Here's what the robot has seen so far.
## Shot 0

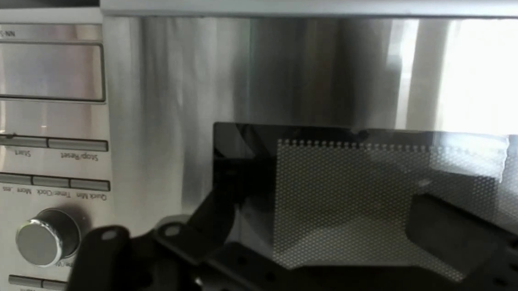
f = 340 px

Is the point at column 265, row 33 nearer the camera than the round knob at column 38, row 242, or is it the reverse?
the point at column 265, row 33

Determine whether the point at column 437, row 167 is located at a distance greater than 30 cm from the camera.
no

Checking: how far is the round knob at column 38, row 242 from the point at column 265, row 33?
around 16.3 cm

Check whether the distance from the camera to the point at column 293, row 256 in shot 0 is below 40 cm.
yes

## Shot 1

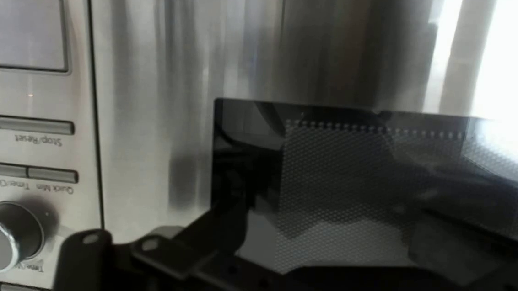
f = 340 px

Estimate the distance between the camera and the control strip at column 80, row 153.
around 14.7 cm

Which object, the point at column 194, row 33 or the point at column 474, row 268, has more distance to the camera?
the point at column 194, row 33

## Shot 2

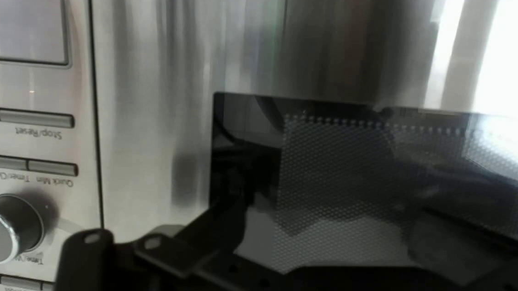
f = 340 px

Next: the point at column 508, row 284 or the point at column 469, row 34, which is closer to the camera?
the point at column 508, row 284

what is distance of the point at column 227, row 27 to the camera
around 13.0 cm

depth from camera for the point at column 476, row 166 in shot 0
around 15.4 cm

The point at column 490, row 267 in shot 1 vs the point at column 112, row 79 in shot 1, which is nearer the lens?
the point at column 490, row 267 in shot 1

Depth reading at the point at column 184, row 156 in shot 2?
around 14.5 cm

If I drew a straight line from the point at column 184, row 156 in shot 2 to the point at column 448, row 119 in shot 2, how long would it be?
around 10.7 cm

